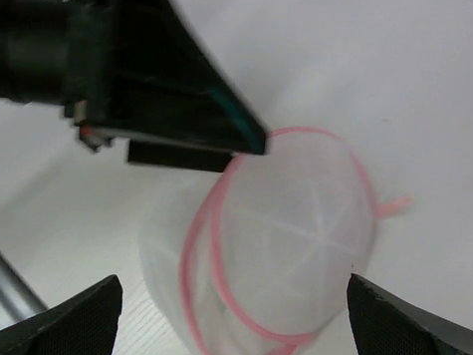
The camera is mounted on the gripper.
Identify whether the laundry bag at x=289, y=243 is left or right of the gripper in the image.
Right.
how much further does the gripper need to advance to be level with the laundry bag at x=289, y=243
I need it in cm.
13.5 centimeters.
